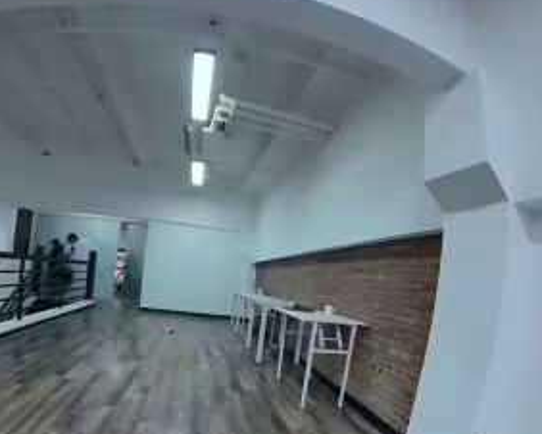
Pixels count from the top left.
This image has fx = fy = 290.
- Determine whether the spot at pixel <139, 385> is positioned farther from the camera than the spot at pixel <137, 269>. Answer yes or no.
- no
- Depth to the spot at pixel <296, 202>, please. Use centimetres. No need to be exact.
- 419 cm
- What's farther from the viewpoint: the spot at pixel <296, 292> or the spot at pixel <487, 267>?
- the spot at pixel <296, 292>
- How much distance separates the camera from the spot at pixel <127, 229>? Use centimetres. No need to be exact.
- 559 cm
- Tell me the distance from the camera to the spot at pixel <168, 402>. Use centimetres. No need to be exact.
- 173 cm
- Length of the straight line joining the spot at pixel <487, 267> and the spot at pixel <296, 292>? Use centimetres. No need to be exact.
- 289 cm
